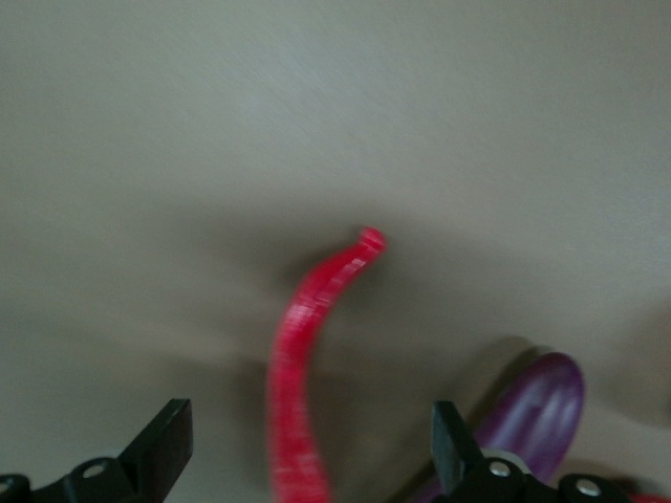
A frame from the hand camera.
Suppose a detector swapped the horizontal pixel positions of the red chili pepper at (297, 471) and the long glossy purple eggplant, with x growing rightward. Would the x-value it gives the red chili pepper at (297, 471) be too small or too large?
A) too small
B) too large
B
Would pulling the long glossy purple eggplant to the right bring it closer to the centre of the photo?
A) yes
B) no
B
